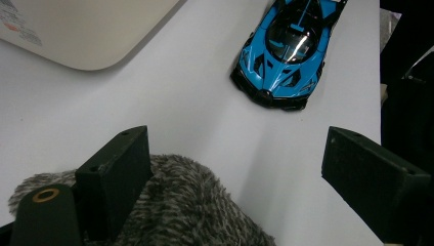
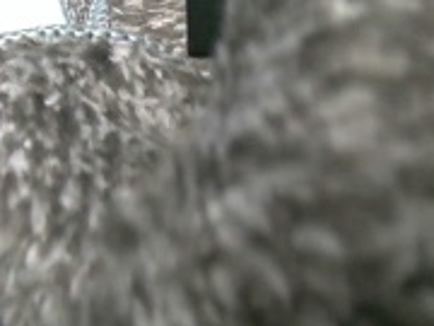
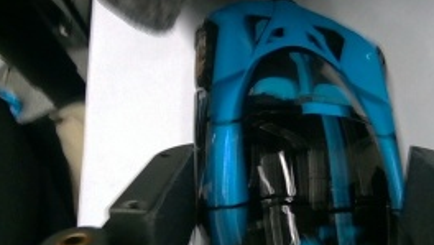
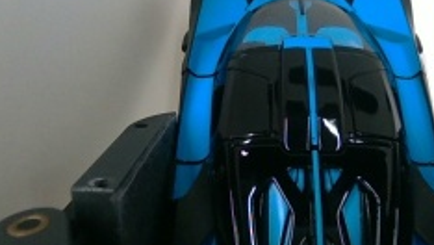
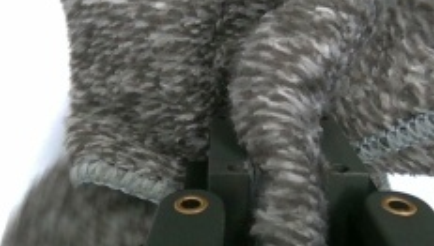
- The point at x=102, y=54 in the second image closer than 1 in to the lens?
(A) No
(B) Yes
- A
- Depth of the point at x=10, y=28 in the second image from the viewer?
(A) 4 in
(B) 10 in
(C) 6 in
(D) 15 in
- C
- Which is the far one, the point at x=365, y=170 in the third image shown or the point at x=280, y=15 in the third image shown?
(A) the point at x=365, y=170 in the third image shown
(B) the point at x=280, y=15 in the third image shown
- B
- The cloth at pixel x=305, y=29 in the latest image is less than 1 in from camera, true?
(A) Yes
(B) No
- B
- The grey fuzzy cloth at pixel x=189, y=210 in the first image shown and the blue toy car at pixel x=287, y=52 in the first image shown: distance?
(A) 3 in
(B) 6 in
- B
